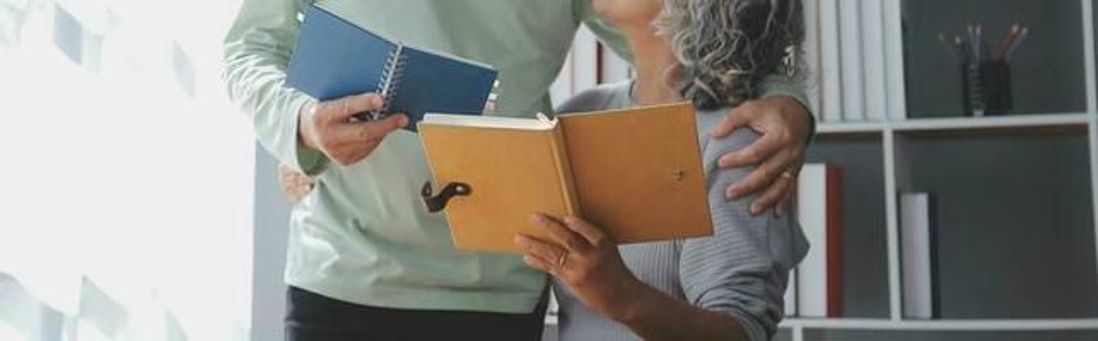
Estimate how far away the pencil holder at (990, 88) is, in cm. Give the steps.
Edge pixels: (987, 60), (987, 115)
True size ~ 10.6 cm
Apparent size = 115 - 60 = 55 px
Focal length ~ 1250 px
Distance from the camera = focal length * true size / apparent size = 1250 * 10.6 / 55 = 240.9 cm
